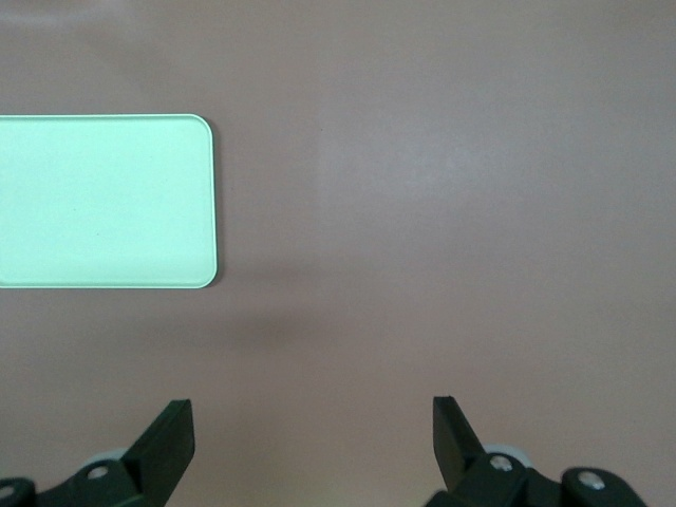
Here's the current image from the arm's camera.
**The spot at pixel [314, 240] — depth? No need to be exact. Tell me briefly.**
The spot at pixel [314, 240] sits about 64 cm away.

**Of the two, the table at [315, 424] and the spot at pixel [176, 457], which one is farther back? Tell me briefly.**
The table at [315, 424] lies farther out.

**In the actual world, the table at [315, 424] is how far from the spot at pixel [79, 330]? No need to be exact. Tell me briefly.**
Close to 41 cm.

**At what distance from the camera does the spot at pixel [499, 434] appear? No need to be exact. Tell me briefly.**
About 66 cm from the camera.

**How far into the scene is the spot at pixel [79, 330], counting from the camera? No need to be exact. Tell me briefly.**
It's about 66 cm away.

**How far is the spot at pixel [426, 172] from me, looking through this camera? No need to be exact. Tell me briefly.**
It's 62 cm away.

**Tell me the distance from the camera to the spot at pixel [491, 411]. No need to be exact. Tell me briefly.**
It's about 66 cm away.

